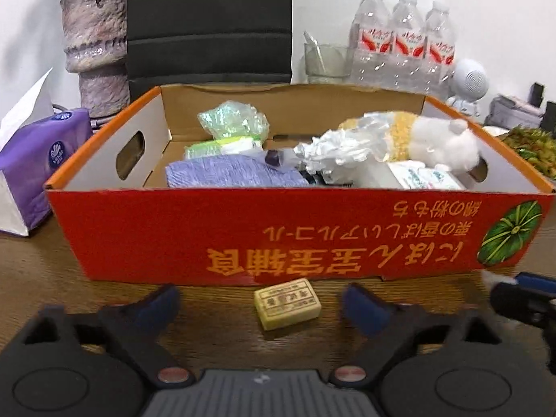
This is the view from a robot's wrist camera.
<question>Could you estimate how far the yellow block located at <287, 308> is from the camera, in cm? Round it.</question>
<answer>15 centimeters</answer>
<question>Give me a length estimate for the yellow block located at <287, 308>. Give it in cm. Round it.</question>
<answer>3 centimeters</answer>
